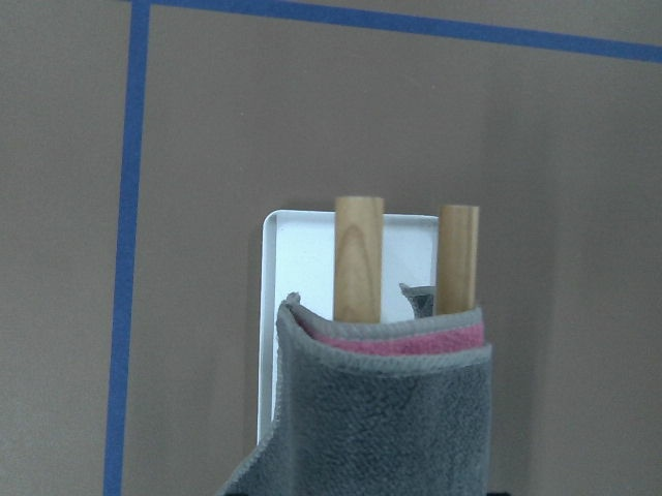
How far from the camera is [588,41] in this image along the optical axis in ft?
0.932

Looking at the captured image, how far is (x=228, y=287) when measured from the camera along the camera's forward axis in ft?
0.890

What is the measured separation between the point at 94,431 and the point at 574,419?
0.281 meters

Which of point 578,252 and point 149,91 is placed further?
point 578,252

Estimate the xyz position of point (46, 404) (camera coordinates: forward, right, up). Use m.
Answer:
(0.265, -0.158, -0.085)

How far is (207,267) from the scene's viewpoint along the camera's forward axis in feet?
0.886

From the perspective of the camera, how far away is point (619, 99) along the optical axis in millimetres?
287

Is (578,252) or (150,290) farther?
(578,252)

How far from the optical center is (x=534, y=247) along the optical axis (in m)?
0.286

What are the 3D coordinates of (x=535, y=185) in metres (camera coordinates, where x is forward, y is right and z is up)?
(0.284, 0.120, 0.039)

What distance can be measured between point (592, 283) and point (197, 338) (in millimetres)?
235

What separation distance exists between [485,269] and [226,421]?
6.84 inches

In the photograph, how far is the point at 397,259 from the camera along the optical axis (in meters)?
0.277

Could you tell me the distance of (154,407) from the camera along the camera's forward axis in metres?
0.270

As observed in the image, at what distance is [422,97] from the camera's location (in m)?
0.277

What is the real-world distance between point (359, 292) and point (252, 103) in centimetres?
16.7

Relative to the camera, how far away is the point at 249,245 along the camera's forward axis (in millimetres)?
272

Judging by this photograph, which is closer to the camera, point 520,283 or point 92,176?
point 92,176

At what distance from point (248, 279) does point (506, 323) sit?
0.504 ft

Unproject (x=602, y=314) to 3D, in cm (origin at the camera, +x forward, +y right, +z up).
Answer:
(29.1, 16.4, -3.9)
